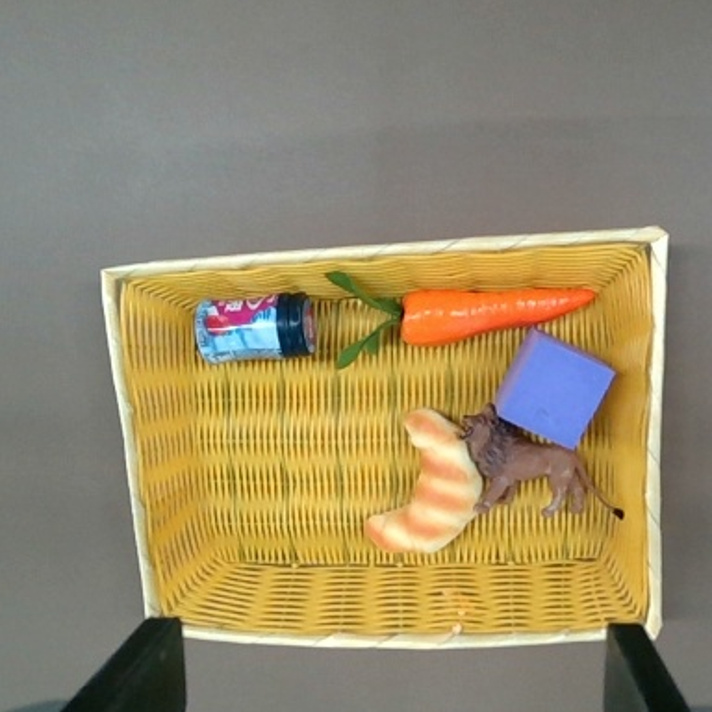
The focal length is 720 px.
Relative to where the jaws point in the wrist view, the purple cube is 1.4 centimeters up.
Out of the yellow basket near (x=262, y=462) and the small can, the TCP is closer to the small can.
For a straight-on approach to the carrot near (x=434, y=317), shift the end effector 0.4 centimeters to the right and 6.1 centimeters up.
The sideways correction needed to align the end effector with the purple cube is 8.5 centimeters to the right.
Right now, the brown animal toy near (x=508, y=458) is 37.3 centimeters from the gripper tips.
The approach-axis offset between the TCP and the purple cube is 33.1 centimeters.
